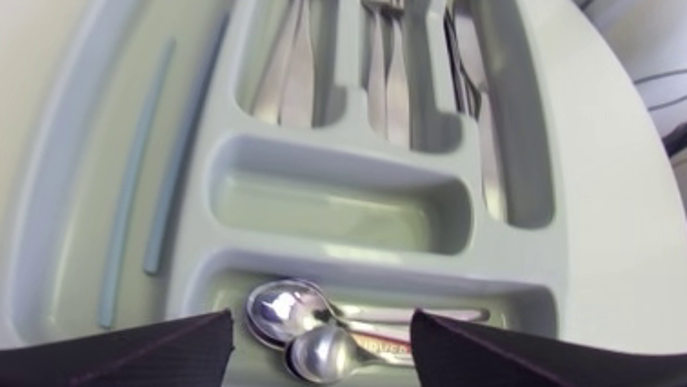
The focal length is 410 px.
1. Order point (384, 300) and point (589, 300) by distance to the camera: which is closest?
point (384, 300)
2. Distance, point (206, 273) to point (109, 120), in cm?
approximately 11.5 centimetres
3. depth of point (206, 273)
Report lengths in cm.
approximately 15.8 centimetres
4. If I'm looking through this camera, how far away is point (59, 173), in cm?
approximately 16.7 centimetres
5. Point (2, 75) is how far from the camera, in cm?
approximately 19.4 centimetres
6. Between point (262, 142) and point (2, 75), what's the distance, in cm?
approximately 19.5 centimetres
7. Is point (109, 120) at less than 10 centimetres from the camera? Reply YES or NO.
NO
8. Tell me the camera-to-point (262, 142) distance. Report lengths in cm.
approximately 18.0 centimetres
